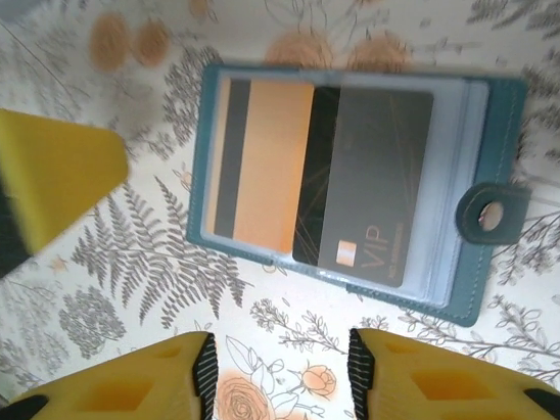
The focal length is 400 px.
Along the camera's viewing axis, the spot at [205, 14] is 22.6 centimetres out.
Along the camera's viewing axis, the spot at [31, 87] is 31.3 centimetres out.
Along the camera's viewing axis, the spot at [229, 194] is 21.7 centimetres out.
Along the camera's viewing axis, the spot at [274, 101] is 19.9 centimetres out.
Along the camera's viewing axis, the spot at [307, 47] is 19.9 centimetres out.
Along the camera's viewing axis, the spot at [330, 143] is 18.6 centimetres out.
